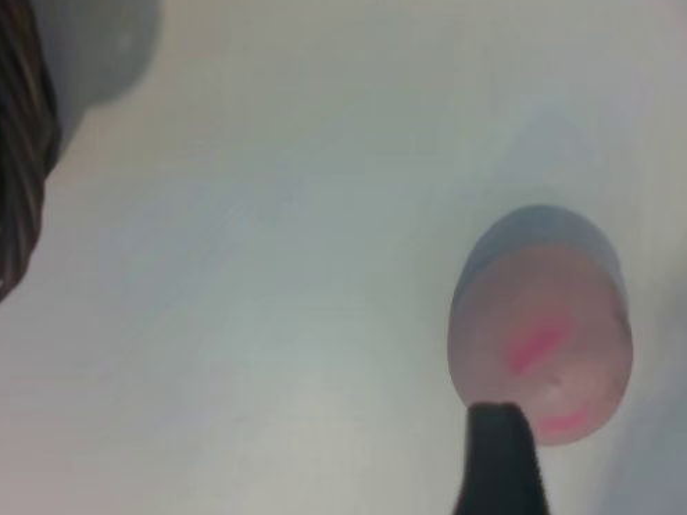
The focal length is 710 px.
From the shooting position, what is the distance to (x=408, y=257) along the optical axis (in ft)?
0.89

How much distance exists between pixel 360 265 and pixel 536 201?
0.07 metres

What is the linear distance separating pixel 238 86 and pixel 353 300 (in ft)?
0.30

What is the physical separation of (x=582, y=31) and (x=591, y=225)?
73 mm

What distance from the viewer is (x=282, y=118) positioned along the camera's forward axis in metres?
0.26

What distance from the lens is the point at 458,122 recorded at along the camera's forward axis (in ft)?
0.86

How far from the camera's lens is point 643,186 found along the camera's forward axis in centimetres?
26.8

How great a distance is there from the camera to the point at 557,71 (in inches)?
10.27

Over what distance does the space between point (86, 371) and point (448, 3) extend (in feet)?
0.64

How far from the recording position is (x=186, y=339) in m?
0.28

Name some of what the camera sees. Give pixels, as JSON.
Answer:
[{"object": "peach", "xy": [541, 340]}]

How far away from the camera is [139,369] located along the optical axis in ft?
0.93

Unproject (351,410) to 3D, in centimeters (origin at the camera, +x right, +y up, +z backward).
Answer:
(0.3, -6.0, -28.4)

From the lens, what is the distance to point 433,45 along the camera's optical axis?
259mm

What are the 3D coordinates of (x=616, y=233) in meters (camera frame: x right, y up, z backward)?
(0.105, 0.009, -0.271)
